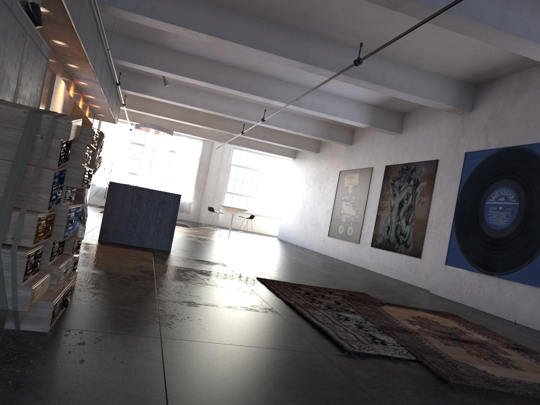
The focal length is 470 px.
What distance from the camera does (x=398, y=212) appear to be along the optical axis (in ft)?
36.0

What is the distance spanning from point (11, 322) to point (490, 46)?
701 centimetres

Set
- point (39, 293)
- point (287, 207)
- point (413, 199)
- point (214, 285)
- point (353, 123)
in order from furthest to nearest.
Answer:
point (287, 207) → point (353, 123) → point (413, 199) → point (214, 285) → point (39, 293)

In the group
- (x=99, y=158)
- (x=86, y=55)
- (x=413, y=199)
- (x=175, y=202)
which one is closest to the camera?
(x=99, y=158)

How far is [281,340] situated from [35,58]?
3.43 metres

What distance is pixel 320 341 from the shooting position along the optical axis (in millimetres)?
3587

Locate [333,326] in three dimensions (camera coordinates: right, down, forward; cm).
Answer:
(39, 101, 412)

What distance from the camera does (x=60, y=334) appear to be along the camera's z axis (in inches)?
104

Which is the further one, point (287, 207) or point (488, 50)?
point (287, 207)

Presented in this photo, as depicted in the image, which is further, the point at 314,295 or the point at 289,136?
the point at 289,136

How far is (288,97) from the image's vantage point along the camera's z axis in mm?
10659

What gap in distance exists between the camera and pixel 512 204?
23.9ft

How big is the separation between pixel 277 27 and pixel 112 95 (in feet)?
17.5

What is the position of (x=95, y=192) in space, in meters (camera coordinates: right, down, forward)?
(-8.27, -0.87, 19.88)

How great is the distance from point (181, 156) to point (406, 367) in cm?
1904

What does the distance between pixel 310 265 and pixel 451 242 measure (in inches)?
117

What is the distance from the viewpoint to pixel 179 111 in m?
15.6

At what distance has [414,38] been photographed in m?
7.19

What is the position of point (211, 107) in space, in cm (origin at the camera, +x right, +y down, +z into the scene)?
(-219, -294, 1304)

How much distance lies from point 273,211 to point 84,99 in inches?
517

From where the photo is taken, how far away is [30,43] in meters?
4.10

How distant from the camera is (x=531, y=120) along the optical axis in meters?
7.26

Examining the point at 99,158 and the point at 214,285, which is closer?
the point at 99,158
